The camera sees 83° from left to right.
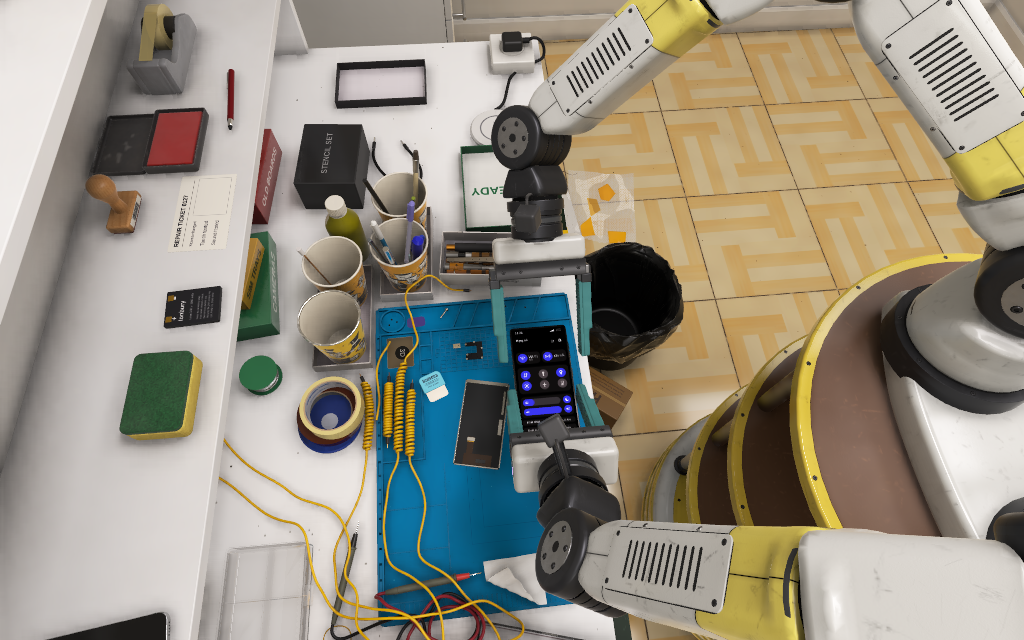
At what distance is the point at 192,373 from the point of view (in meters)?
0.67

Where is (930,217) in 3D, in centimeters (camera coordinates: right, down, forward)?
(141.3, -34.6, 195.7)

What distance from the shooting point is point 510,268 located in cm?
70.3

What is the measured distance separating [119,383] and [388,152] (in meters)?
0.59

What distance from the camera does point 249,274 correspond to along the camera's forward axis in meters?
0.87

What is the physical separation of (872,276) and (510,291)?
520 millimetres

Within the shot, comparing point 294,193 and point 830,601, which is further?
point 294,193

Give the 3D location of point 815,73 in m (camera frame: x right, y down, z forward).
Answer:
(1.178, -0.957, 2.250)

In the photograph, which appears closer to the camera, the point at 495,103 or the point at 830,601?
the point at 830,601

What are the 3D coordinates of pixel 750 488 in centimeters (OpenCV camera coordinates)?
(36.6, 25.9, 89.1)

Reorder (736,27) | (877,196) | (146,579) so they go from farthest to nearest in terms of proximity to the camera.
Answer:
1. (736,27)
2. (877,196)
3. (146,579)

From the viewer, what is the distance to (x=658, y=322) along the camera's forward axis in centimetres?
157.1

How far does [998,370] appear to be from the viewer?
0.62 m

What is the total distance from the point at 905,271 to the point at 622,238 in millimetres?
1115

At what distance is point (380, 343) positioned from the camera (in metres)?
0.89

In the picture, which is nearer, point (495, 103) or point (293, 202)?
point (293, 202)

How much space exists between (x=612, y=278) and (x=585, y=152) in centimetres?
63.1

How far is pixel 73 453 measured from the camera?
650 millimetres

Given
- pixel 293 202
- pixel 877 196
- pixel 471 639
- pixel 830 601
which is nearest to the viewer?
pixel 830 601

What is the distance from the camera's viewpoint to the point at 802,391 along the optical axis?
72.4 centimetres

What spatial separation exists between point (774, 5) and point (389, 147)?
1955mm

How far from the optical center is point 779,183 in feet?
6.59

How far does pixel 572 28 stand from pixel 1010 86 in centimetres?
203.0
